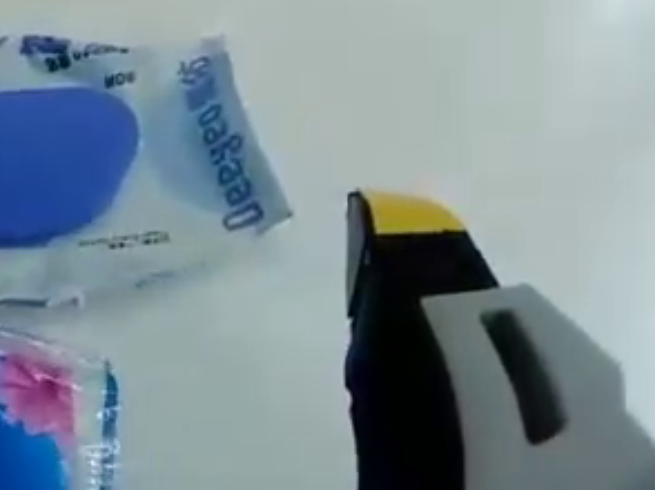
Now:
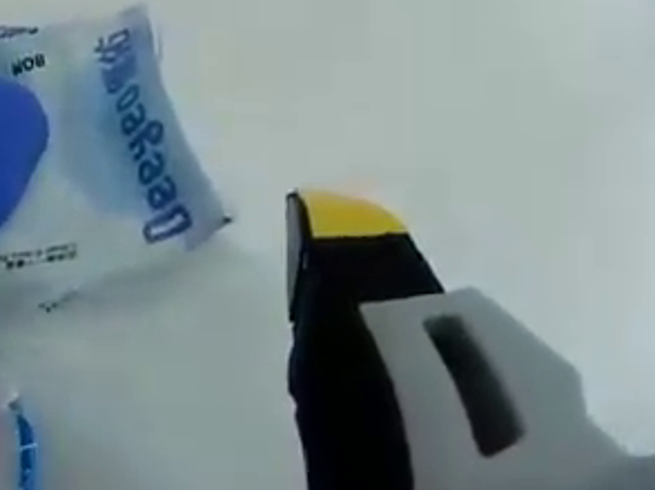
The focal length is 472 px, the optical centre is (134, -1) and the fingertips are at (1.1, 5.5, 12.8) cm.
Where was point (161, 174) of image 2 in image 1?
[239, 177]
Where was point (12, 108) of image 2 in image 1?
[106, 115]
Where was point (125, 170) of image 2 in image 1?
[206, 173]
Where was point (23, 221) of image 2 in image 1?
[121, 210]
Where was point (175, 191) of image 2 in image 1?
[250, 191]
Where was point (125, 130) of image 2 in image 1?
[207, 140]
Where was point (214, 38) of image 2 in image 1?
[272, 69]
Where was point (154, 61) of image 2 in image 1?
[232, 85]
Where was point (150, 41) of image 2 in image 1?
[228, 68]
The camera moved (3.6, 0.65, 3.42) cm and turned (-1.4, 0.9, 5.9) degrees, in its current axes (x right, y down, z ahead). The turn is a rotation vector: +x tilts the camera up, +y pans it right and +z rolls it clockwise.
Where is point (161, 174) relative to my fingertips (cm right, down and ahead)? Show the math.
In image 1: (239, 177)
Lens distortion: too large to triangulate
Depth ≈ 13.7 cm
Right of the camera ≈ 0.8 cm
Down from the camera ≈ 5.4 cm
Offset = (right, down, depth) - fingertips = (0.8, 5.4, 13.7) - (1.1, 5.5, 12.8) = (-0.3, -0.1, 0.9) cm
Between the fingers? maybe
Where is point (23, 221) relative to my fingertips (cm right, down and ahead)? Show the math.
In image 1: (121, 210)
Lens distortion: too large to triangulate
Depth ≈ 13.4 cm
Right of the camera ≈ -3.5 cm
Down from the camera ≈ 7.0 cm
Offset = (right, down, depth) - fingertips = (-3.5, 7.0, 13.4) - (1.1, 5.5, 12.8) = (-4.6, 1.5, 0.6) cm
Between the fingers? maybe
